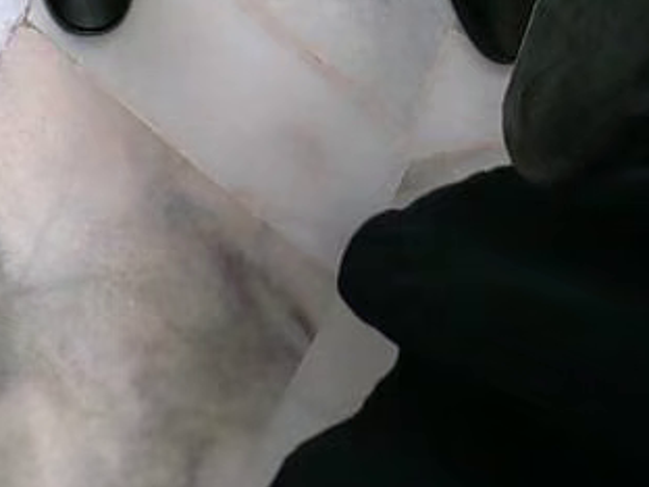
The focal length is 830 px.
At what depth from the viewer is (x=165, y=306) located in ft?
1.962

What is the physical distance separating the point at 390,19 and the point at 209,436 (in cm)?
34.5

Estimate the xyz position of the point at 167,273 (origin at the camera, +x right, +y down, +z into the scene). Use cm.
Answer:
(-11.7, 2.3, 59.8)

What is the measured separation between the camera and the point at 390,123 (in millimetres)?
638

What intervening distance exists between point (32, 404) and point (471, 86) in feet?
1.346

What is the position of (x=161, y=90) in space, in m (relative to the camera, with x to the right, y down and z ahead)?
(-0.121, -0.112, 0.592)

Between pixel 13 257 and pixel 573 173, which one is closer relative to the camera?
pixel 573 173

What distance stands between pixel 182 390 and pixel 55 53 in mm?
264

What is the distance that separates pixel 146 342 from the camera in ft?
1.953

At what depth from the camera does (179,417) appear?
0.604m

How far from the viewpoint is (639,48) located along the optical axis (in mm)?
79

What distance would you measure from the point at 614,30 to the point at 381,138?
21.97 inches

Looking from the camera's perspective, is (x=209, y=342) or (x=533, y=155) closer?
(x=533, y=155)

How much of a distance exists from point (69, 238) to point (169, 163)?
91mm

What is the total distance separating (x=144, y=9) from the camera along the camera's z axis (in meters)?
0.588

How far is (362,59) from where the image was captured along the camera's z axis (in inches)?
24.88

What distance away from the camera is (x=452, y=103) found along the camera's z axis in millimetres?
650

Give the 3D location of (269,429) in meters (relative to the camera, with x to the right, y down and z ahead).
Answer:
(-0.043, 0.141, 0.621)

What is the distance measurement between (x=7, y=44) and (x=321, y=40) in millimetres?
232

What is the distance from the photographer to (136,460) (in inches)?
23.49

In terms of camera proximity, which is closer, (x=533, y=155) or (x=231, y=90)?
(x=533, y=155)
